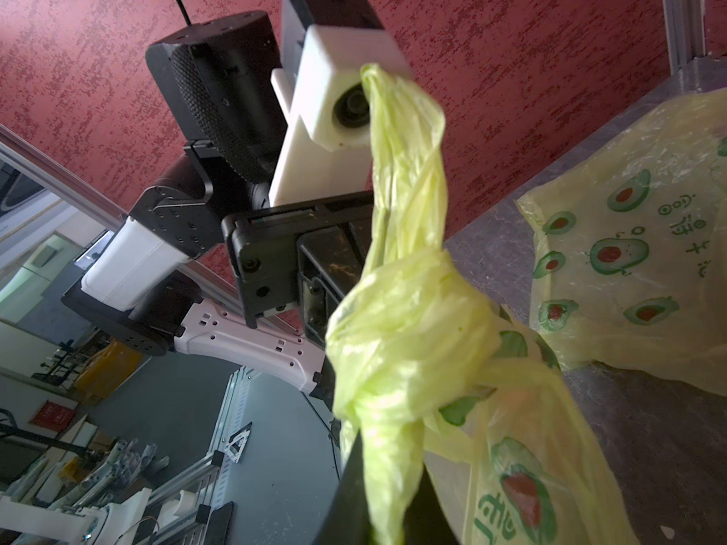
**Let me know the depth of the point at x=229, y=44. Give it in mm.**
~151 mm

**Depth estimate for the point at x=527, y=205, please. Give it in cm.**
~53.8 cm

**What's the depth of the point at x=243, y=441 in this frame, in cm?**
~75.4 cm

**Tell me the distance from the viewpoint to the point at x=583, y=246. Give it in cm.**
~44.7 cm

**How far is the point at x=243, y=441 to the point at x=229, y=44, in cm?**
~80.0 cm

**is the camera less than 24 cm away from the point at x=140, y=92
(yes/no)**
no

